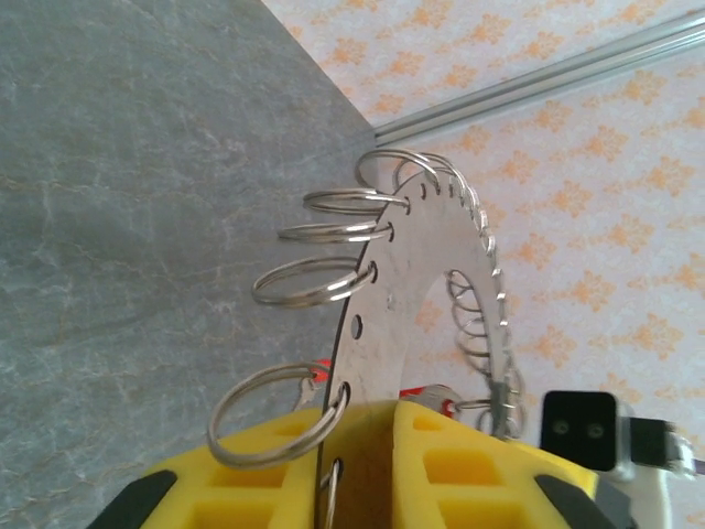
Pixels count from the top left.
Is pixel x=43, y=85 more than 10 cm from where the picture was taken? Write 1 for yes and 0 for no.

1

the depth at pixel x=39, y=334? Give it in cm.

approx. 23 cm

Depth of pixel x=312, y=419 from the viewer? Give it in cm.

approx. 8 cm

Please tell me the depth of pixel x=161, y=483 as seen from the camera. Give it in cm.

approx. 6 cm

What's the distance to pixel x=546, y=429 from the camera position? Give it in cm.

approx. 24 cm

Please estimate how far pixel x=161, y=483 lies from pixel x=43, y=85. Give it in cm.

approx. 29 cm

